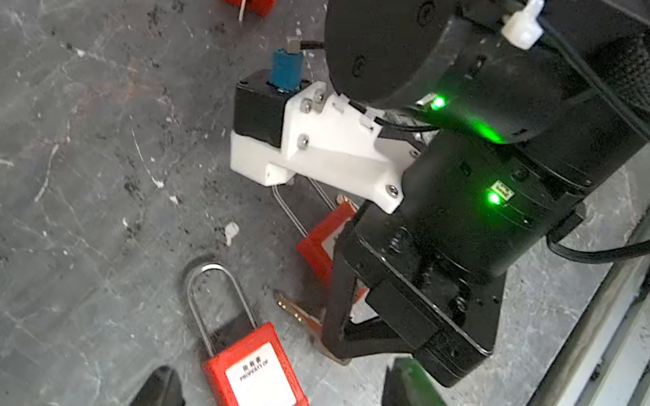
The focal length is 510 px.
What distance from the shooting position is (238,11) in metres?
0.357

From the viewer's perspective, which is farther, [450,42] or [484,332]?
[484,332]

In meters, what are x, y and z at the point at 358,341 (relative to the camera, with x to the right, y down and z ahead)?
(0.015, 0.062, 0.278)

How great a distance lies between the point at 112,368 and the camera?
267 millimetres

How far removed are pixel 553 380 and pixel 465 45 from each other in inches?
12.50

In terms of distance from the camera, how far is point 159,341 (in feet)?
0.915

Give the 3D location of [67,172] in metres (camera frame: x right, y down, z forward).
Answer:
(-0.146, -0.017, 0.280)

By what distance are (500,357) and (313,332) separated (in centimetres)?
13.2

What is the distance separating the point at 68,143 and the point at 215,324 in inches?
5.02

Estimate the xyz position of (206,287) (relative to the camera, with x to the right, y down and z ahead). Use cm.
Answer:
(-6.8, 4.2, 29.7)

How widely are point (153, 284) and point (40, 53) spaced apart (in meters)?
0.148

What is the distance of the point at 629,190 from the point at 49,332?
45.8 cm

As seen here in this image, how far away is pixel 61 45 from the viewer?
296mm

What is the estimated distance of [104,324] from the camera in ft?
0.886

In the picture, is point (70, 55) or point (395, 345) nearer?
point (395, 345)

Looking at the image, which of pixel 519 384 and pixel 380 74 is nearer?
pixel 380 74

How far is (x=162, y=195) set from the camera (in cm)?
30.0

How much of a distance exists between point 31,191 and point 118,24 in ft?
0.380

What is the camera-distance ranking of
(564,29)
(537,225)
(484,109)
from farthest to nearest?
(537,225)
(484,109)
(564,29)

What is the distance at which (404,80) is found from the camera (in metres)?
0.136

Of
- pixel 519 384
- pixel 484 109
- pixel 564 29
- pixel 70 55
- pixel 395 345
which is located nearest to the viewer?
pixel 564 29

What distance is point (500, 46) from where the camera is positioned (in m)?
0.132

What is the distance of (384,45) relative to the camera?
0.144m
